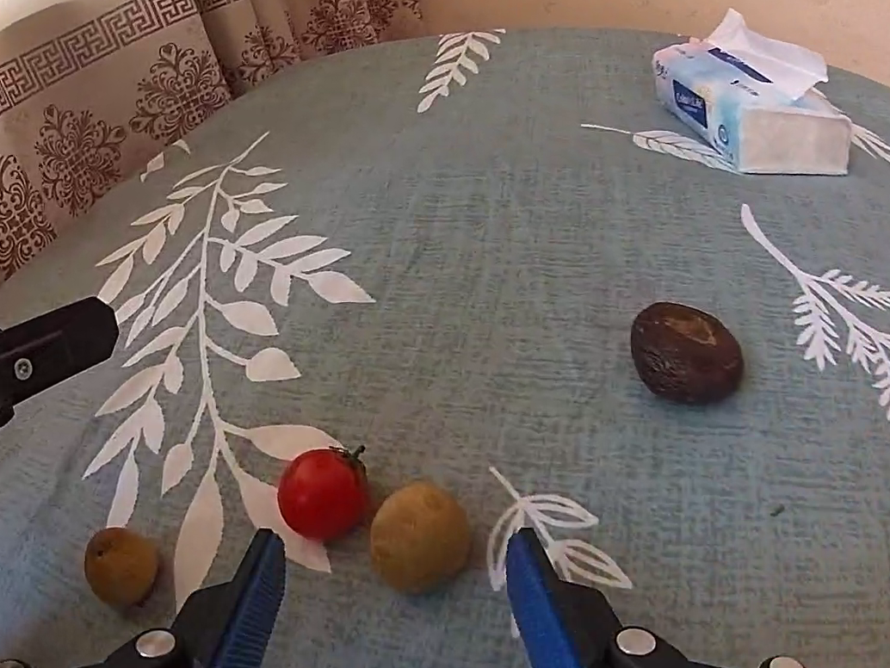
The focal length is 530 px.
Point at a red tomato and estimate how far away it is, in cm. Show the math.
Position in the image: (322, 488)
Edge pixels: (318, 449), (327, 539)
Size in pixels = sqrt((327 - 318)^2 + (539 - 449)^2) = 90 px
Real size ≈ 2.6 cm
Distance from the camera = focal length * real size / size in pixels = 530 * 2.6 / 90 = 15.3 cm
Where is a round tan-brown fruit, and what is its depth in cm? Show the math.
Position in the image: (418, 535)
Edge pixels: (375, 566), (461, 509)
Size in pixels = sqrt((461 - 375)^2 + (566 - 509)^2) = 103 px
Real size ≈ 2.7 cm
Distance from the camera = focal length * real size / size in pixels = 530 * 2.7 / 103 = 13.9 cm
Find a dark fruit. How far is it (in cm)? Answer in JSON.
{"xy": [686, 355], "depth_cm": 14.5}
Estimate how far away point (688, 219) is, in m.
0.21
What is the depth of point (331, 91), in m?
0.43
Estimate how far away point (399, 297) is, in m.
0.23
